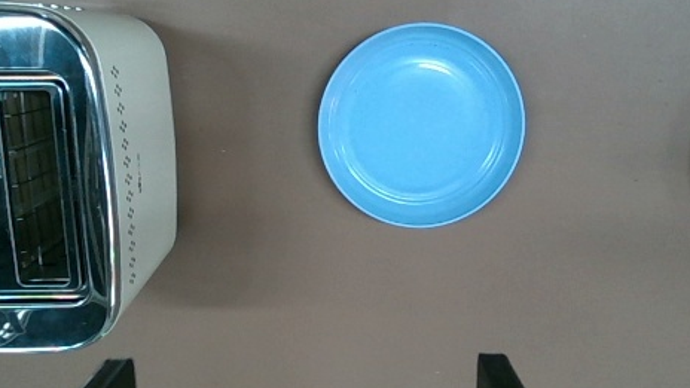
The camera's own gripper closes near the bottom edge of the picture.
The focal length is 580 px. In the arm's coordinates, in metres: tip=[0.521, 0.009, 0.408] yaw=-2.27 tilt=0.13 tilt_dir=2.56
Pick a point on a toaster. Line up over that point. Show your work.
Toaster: at (134, 146)
Where the gripper would land: (329, 128)
Error right in the picture: about -0.146 m
Error up in the picture: about 0.010 m, after correcting for the viewing angle (in raw pixels, the point is below the landing spot)
Picture right, in the arm's axes = (cos(yaw), sin(yaw)) = (cos(-2.27), sin(-2.27)) = (-0.644, -0.765)
Picture up, in the arm's axes = (-sin(yaw), cos(yaw)) = (0.765, -0.644)
Move = error right * picture right + error up * picture up = -0.146 * (-0.644, -0.765) + 0.010 * (0.765, -0.644) = (0.102, 0.105) m
Goal = tip + move = (0.521, 0.009) + (0.102, 0.105) = (0.623, 0.114) m
Distance to move = sqrt(0.102^2 + 0.105^2) = 0.146 m
Lined up already (within 0.02 m)? 0.146 >= 0.02, so no
